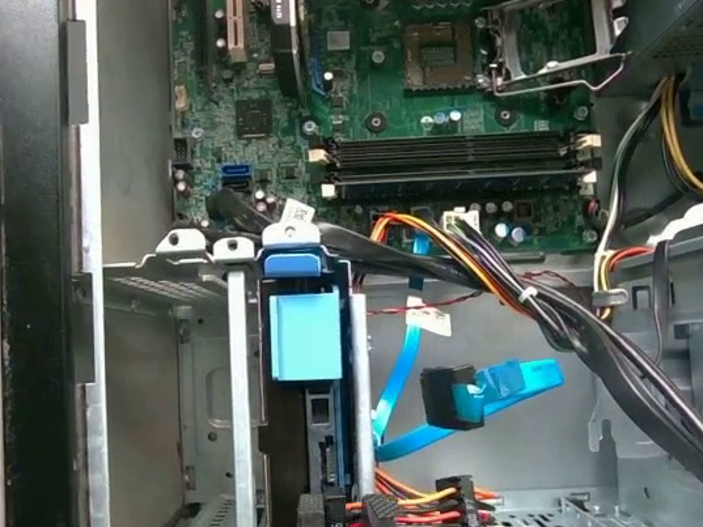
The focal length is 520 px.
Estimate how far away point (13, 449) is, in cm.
14.2
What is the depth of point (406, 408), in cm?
31.2
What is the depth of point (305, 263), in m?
0.15
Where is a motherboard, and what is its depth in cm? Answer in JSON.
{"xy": [359, 110], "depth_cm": 30.2}
